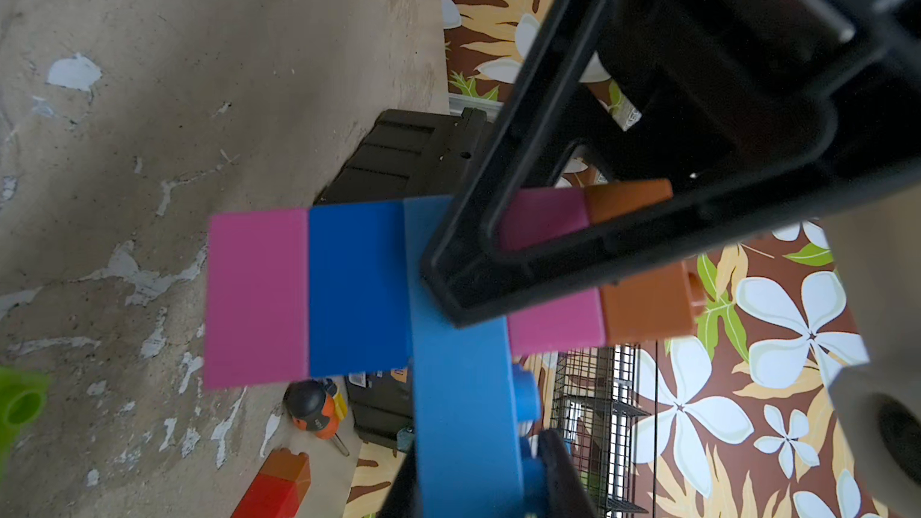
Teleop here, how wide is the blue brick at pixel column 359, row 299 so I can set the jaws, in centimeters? 1.9 centimeters wide.
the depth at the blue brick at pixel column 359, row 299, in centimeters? About 7.9 centimeters from the camera.
